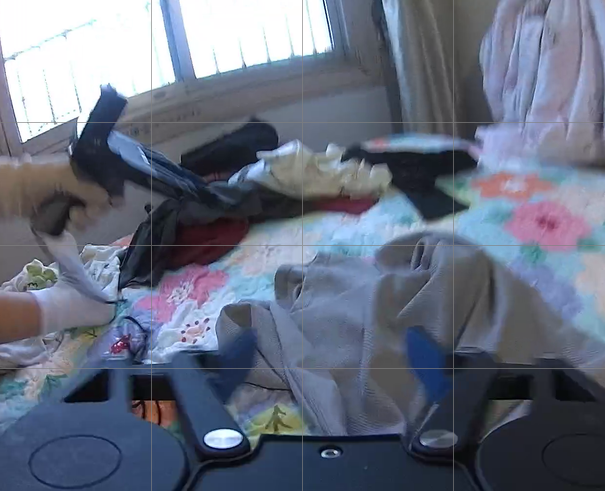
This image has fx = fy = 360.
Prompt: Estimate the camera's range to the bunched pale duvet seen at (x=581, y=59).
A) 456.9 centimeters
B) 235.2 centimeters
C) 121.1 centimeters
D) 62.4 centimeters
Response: D

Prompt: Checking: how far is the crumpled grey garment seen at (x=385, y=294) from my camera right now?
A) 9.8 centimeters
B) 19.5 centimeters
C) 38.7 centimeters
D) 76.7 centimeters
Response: C

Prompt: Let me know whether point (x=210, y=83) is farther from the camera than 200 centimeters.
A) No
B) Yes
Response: A

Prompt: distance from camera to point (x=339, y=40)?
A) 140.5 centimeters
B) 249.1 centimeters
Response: A

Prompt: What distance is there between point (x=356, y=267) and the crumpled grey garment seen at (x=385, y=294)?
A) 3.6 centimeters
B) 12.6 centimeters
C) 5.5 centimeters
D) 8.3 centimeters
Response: B

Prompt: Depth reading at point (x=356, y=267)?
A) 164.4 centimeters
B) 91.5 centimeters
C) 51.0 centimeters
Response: C

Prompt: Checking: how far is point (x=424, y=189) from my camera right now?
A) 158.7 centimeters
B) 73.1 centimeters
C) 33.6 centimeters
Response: B

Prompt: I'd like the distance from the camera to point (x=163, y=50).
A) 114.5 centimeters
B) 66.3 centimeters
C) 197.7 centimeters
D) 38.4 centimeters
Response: A

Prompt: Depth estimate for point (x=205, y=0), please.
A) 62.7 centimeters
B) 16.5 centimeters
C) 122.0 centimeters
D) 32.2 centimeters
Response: C

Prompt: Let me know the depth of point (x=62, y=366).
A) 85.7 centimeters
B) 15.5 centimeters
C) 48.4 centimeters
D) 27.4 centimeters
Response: C

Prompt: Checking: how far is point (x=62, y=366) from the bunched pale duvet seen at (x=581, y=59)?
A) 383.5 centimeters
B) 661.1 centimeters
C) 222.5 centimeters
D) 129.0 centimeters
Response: D

